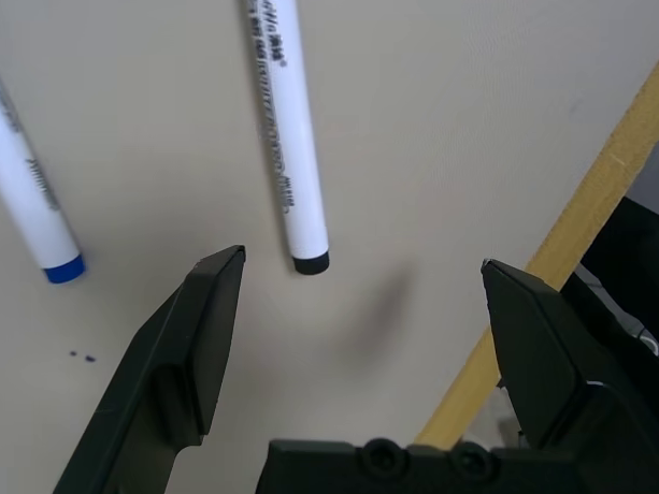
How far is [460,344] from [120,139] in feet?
0.581

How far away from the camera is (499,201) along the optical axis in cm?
17.4

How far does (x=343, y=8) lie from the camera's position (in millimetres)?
138

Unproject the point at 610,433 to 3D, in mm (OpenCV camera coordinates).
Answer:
(51, 34, 76)

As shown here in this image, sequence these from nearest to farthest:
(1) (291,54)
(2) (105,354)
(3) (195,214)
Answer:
(1) (291,54) < (3) (195,214) < (2) (105,354)

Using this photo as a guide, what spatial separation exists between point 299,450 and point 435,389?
0.599 feet

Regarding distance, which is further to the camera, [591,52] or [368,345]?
[368,345]

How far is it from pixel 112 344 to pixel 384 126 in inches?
6.44

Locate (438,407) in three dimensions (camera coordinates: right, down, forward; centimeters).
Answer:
(6.0, 8.9, 23.3)

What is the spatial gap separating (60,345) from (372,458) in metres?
0.199

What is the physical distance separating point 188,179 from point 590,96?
0.154 m

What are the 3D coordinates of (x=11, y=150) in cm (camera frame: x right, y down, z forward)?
(-11.2, -3.4, 14.6)

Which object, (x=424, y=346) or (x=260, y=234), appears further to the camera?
(x=424, y=346)

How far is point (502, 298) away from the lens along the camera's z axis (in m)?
0.111

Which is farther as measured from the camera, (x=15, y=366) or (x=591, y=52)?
(x=15, y=366)

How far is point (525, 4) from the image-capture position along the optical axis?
139mm

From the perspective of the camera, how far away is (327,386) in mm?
223

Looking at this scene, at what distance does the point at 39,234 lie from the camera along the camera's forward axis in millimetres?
162

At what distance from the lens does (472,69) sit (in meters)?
0.148

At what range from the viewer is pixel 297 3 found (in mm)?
136

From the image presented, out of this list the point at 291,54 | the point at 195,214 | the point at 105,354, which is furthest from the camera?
the point at 105,354

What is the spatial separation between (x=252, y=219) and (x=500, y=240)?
0.106 m

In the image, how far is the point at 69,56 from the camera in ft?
0.465
